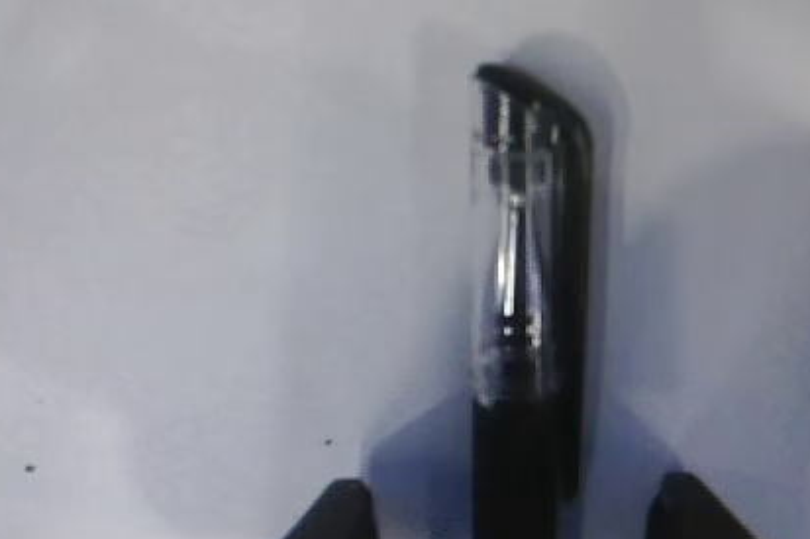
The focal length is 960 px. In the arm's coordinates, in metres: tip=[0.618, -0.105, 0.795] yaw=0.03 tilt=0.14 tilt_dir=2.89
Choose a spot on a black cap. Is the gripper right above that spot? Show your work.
Black cap: pixel (518, 361)
Where the gripper would land: (504, 505)
Offset right in the image: about 0.002 m
Offset up in the image: about 0.024 m
Image right, in the arm's axes = (cos(yaw), sin(yaw)) = (cos(0.03), sin(0.03)) = (1.000, 0.030)
Image up, in the arm's axes = (-sin(yaw), cos(yaw)) = (-0.030, 1.000)
Move = offset right * image right + offset up * image up = 0.002 * (1.000, 0.030) + 0.024 * (-0.030, 1.000) = (0.001, 0.024) m
Target = tip + move = (0.618, -0.105) + (0.001, 0.024) = (0.619, -0.081) m
Distance to move = sqrt(0.001^2 + 0.024^2) = 0.024 m
Lined up (within 0.02 m)? 0.024 >= 0.02, so no
